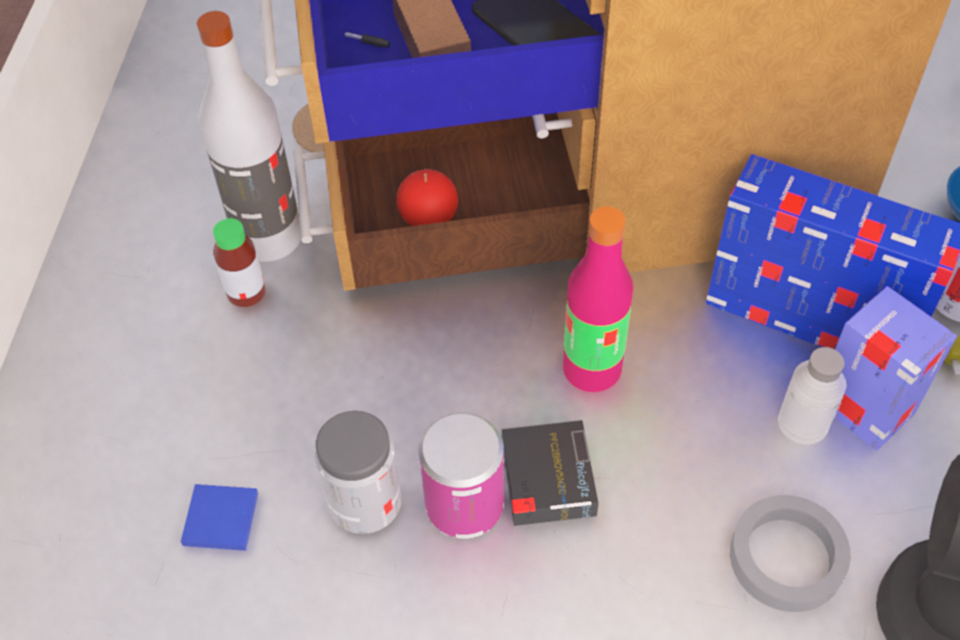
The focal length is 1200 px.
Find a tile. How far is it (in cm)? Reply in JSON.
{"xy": [219, 517], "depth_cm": 111.9}
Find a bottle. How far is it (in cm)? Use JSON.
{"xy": [246, 146], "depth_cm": 116.2}
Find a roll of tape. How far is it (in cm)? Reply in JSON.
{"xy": [808, 519], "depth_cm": 110.0}
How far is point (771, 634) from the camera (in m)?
1.053
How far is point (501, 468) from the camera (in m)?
1.050
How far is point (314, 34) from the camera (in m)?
1.053
